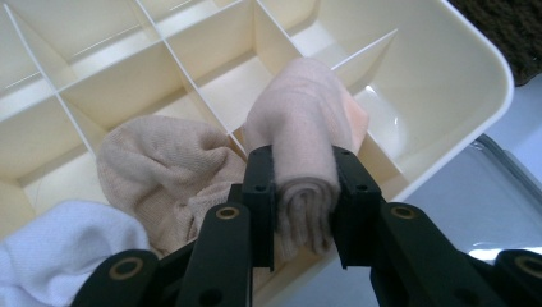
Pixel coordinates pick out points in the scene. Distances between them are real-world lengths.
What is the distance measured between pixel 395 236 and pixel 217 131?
0.088m

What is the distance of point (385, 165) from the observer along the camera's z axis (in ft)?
0.459

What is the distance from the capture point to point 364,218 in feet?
0.240

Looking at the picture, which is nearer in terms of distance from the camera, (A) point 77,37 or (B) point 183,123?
(B) point 183,123

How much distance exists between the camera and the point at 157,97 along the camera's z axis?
0.584 feet

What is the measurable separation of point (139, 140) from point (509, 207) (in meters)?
0.228

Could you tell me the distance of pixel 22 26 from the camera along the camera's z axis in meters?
0.146

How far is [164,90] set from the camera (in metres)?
0.176

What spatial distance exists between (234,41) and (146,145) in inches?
3.92

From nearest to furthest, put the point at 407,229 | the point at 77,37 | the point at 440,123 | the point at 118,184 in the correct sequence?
the point at 407,229 → the point at 118,184 → the point at 440,123 → the point at 77,37

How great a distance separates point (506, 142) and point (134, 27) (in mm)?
279

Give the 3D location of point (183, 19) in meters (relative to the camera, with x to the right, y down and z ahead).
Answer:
(-0.065, -0.099, 0.204)

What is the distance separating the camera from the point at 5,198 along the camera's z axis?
0.146 m

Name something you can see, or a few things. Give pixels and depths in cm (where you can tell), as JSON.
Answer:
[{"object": "cream tray", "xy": [449, 83], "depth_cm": 14.7}, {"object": "white cloth", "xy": [56, 250], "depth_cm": 9.8}, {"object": "rolled pink sock", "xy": [304, 128]}, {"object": "beige sock", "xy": [161, 168], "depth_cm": 11.3}]

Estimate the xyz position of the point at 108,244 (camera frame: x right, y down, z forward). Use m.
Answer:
(-0.062, 0.035, 0.105)

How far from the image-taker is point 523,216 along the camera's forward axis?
0.598ft

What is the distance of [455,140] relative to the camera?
0.120 meters
